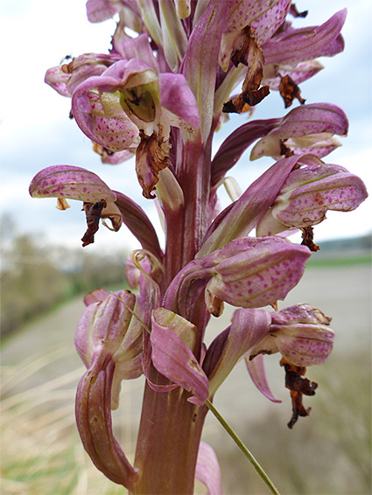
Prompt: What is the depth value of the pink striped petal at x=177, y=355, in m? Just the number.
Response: 0.110

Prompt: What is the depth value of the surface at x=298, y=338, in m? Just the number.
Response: 0.133

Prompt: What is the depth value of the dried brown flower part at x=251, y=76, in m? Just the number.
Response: 0.117

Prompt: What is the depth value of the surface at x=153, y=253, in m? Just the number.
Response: 0.135

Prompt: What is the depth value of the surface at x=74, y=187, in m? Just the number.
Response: 0.124

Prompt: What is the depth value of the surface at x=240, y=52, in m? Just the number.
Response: 0.122

